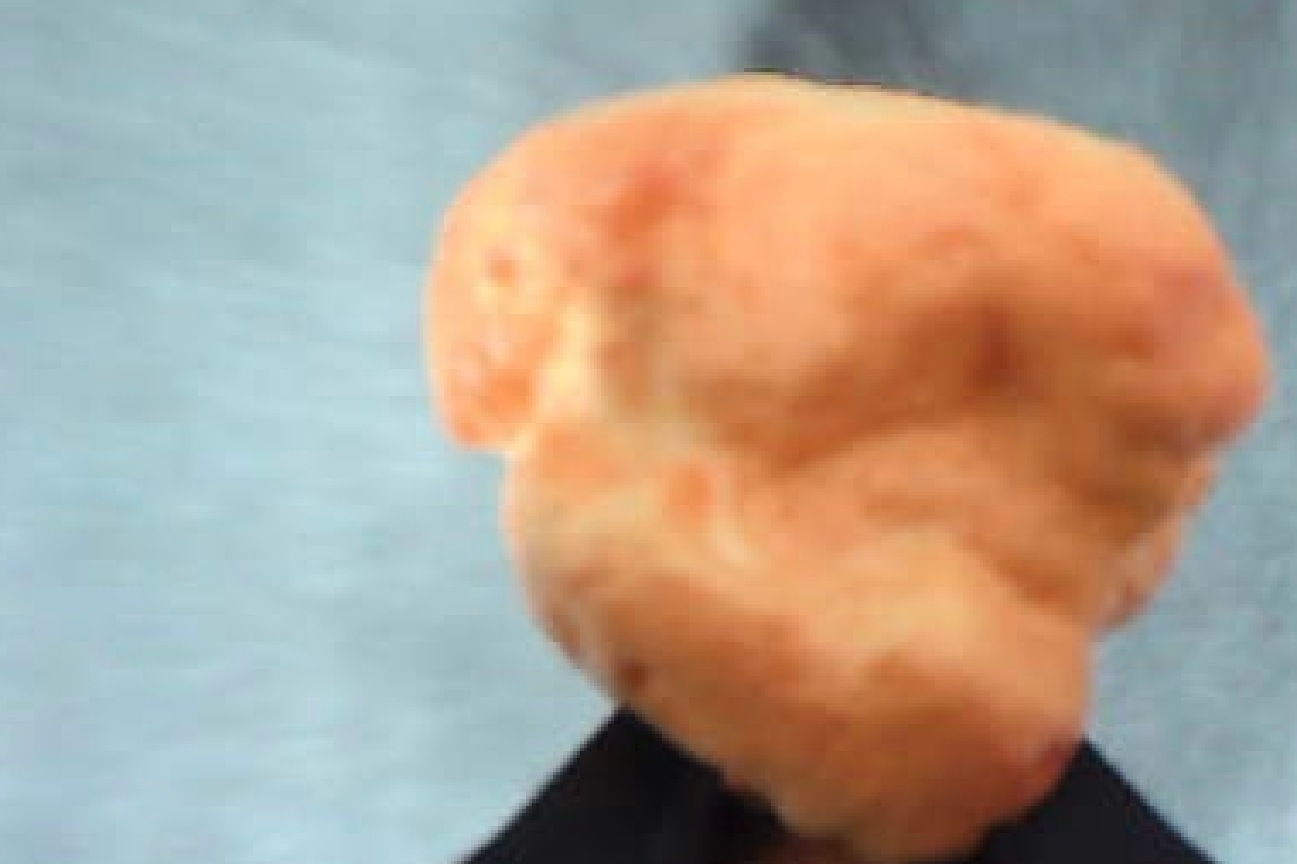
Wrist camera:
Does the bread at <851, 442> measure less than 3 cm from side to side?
No
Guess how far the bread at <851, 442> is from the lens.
8.8 cm
